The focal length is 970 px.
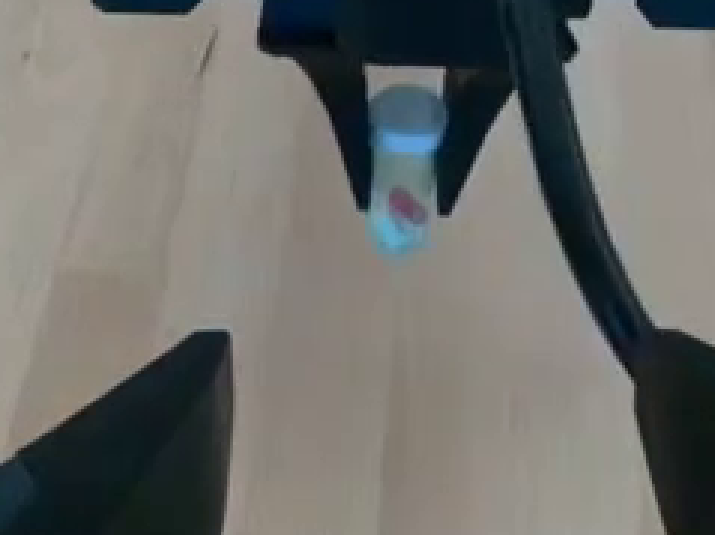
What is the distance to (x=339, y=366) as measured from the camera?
38.4cm

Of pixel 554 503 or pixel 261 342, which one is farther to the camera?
pixel 261 342

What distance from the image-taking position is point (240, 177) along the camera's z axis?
0.428 m

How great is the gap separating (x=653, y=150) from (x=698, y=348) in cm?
35.5

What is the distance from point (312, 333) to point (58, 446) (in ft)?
1.039

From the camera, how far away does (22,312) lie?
396 millimetres

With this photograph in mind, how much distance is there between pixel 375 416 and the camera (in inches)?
14.75

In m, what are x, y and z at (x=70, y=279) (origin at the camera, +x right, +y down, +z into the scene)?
(-0.119, 0.004, 0.403)

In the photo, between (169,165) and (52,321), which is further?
(169,165)

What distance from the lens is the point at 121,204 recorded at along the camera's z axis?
0.421 m

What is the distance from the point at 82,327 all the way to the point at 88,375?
0.070 ft

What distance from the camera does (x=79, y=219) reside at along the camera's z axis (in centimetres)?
41.8

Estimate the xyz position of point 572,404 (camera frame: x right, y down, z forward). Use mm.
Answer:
(82, 52, 377)

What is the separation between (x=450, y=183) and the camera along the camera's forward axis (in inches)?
12.51

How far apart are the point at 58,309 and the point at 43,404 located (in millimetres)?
41

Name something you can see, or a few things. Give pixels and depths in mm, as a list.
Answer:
- medicine bottle [402, 165]: 315 mm

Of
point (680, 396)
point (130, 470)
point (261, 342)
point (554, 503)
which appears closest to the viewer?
point (130, 470)

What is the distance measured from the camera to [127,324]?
0.393 m
